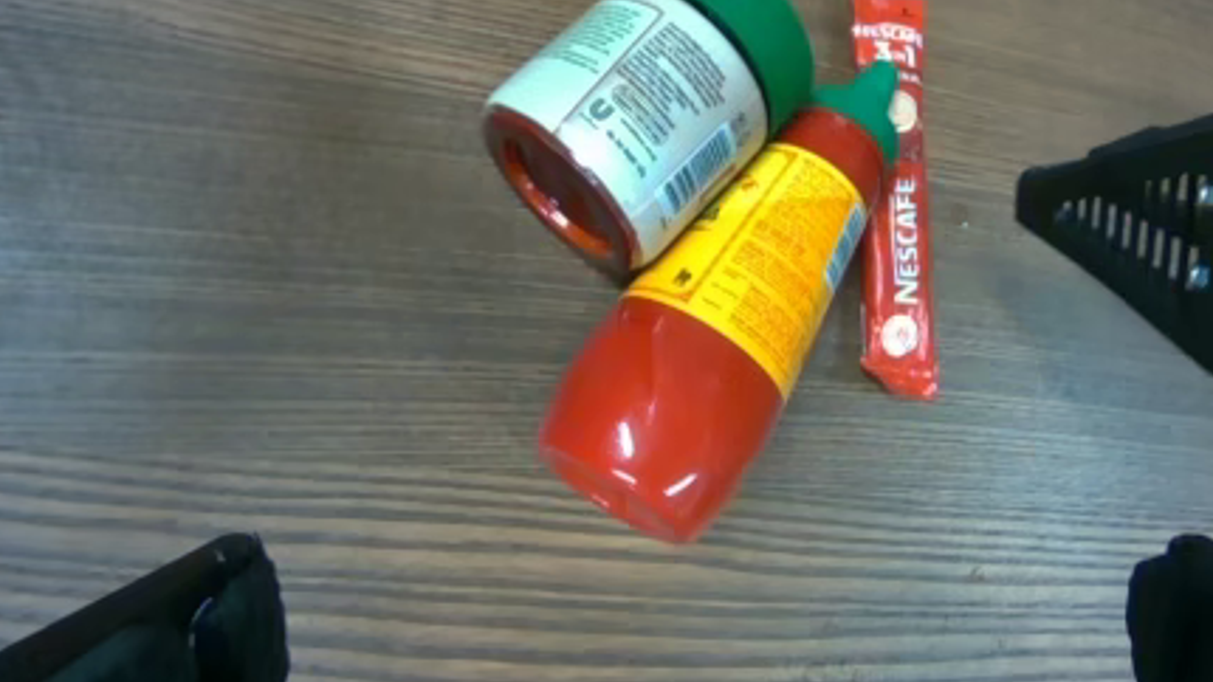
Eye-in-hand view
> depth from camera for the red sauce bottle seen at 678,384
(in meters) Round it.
About 0.24 meters.
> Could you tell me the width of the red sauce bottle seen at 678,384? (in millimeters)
About 48 millimeters.
